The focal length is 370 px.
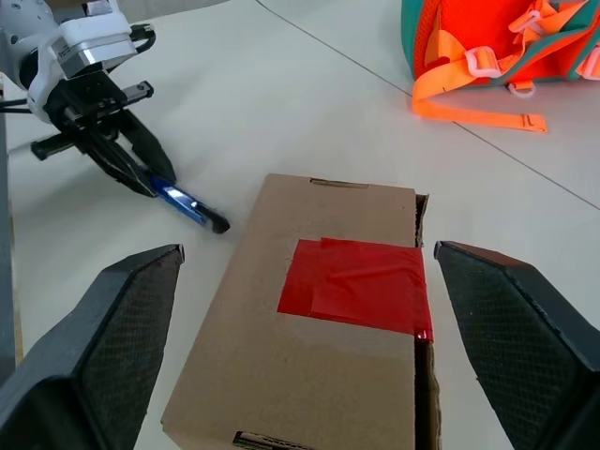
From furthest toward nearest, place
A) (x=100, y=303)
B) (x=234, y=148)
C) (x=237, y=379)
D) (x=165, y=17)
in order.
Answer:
(x=165, y=17), (x=234, y=148), (x=237, y=379), (x=100, y=303)

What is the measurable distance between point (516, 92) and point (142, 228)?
0.388 m

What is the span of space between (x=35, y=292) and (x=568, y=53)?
48.1cm

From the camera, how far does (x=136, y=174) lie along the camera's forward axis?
280mm

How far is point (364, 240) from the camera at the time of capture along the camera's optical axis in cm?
18.2

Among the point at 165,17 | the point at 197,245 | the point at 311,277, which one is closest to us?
the point at 311,277

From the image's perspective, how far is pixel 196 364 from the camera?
0.470 feet

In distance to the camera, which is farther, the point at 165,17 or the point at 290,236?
the point at 165,17

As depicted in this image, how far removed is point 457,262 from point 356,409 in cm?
6.7

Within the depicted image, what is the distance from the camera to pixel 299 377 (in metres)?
0.136

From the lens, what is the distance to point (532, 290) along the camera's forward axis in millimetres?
68

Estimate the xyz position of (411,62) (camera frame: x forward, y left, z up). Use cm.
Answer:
(39.1, -12.4, 16.9)

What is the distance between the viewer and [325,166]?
31.3 cm

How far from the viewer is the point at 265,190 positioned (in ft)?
0.702

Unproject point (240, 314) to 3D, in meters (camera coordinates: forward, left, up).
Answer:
(0.157, 0.023, -0.040)

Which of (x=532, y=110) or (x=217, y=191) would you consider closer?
(x=217, y=191)

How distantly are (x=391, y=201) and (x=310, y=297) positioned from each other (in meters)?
0.076

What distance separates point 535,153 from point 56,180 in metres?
0.411

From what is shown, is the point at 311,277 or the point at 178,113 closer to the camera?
the point at 311,277

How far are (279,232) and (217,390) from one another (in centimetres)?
8.1

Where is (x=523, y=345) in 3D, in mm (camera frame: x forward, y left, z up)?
(67, -42, -23)

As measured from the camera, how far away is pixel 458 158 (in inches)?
12.40

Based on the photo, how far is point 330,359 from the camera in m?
0.140
